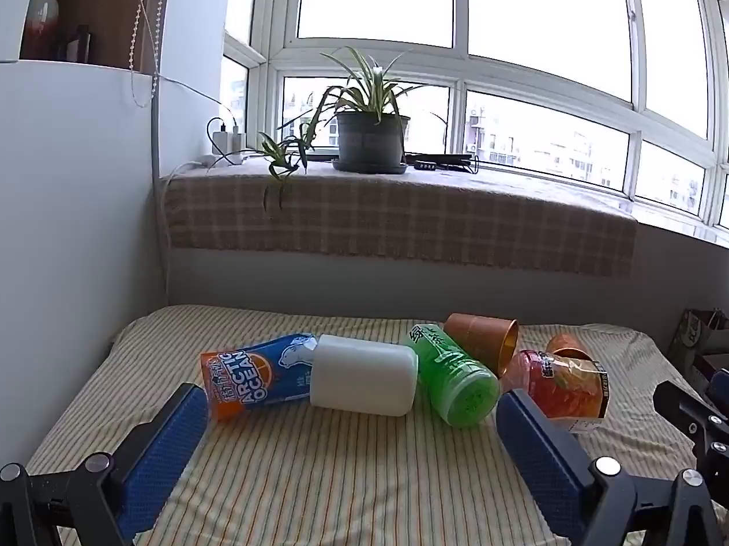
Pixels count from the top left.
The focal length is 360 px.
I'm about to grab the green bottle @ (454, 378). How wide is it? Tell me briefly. Around 5.8 cm across.
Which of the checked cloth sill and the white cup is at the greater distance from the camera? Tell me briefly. My answer is the checked cloth sill.
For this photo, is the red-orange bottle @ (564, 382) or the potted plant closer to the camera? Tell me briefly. the red-orange bottle
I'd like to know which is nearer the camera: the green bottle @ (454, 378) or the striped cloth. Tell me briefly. Going with the striped cloth.
